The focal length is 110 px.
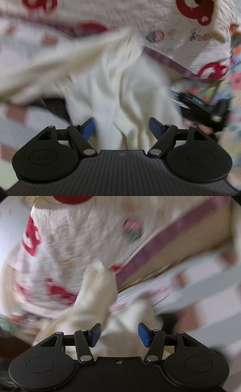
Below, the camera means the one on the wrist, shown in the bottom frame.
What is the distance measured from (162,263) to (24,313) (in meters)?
1.20

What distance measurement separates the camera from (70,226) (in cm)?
30.1

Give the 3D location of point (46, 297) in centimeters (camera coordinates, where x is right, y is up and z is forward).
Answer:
(-54.2, 1.5, 70.6)

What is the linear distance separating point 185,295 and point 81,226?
1.276 feet

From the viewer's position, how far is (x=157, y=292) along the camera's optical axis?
14.06 inches

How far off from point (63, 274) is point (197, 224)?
1.947ft

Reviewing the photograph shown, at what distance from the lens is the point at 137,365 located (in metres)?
0.05

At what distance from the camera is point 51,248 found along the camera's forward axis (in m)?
0.38

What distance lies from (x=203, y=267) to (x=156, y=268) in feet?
0.59

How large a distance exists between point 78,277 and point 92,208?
318mm

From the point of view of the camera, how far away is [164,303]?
1.020ft

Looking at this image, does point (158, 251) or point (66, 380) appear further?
point (158, 251)

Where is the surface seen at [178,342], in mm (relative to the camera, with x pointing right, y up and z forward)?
(44, -32, 70)

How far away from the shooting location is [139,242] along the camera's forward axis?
0.32m

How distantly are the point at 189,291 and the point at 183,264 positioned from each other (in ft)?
0.37

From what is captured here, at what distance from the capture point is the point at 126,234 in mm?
311

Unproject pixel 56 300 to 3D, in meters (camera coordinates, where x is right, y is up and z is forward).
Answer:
(-0.445, -0.004, 0.709)

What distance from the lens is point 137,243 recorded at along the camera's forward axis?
33.1cm

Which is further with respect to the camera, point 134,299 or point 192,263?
point 134,299

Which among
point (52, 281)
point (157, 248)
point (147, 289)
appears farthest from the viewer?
point (52, 281)

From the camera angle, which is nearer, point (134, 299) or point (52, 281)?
point (134, 299)

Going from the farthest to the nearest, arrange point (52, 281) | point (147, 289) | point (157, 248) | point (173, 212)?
point (52, 281)
point (147, 289)
point (157, 248)
point (173, 212)

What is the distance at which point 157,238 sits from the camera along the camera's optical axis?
0.970ft
